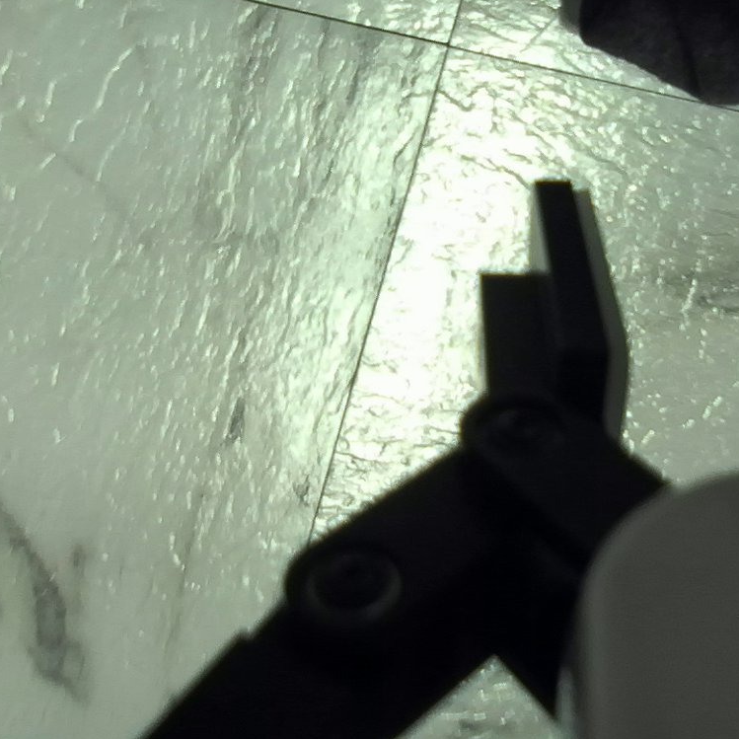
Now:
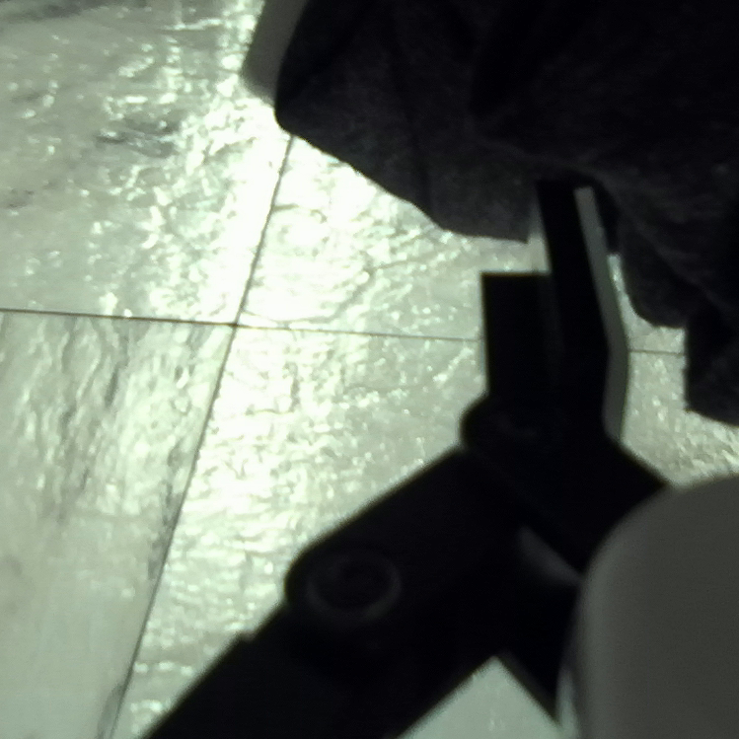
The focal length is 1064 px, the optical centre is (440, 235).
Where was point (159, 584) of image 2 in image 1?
[383, 282]
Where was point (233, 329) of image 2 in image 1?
[446, 48]
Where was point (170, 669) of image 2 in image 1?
[385, 372]
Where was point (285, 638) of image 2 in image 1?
on the gripper
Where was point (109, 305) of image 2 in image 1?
[353, 13]
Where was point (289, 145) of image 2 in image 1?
out of view
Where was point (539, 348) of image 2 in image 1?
on the gripper
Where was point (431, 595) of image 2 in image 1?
on the gripper
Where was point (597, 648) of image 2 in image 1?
on the gripper
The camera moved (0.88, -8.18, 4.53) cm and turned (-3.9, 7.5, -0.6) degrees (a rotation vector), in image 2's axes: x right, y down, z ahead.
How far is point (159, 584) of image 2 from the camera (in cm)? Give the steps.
Match in image 1: (383, 282)
Lens distortion: small
With the camera's turn undone = (383, 282) rotated by (3.9, -7.5, 0.6) degrees = (241, 208)
Shift in y = 208 - 584 = -376 px
Pixels from centre = 208 - 235 = -27 px
Depth = (focal length · move down - pixels from centre · move ahead) / shift = (1064 · (-8.18) - (-27) · 4.53) / (-376) = (-8703.52 - (-122.31)) / (-376) = -8581.21 / (-376) = 22.8 cm
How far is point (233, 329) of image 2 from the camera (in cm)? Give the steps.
Match in image 1: (446, 48)
Lens distortion: small
With the camera's turn undone = (446, 48) rotated by (3.9, -7.5, 0.6) degrees = (307, -30)
Shift in y = -30 - 329 = -359 px
Pixels from centre = -30 - 235 = -265 px
Depth = (focal length · move down - pixels from centre · move ahead) / shift = (1064 · (-8.18) - (-265) · 4.53) / (-359) = (-8703.52 - (-1200.45)) / (-359) = -7503.07 / (-359) = 20.9 cm
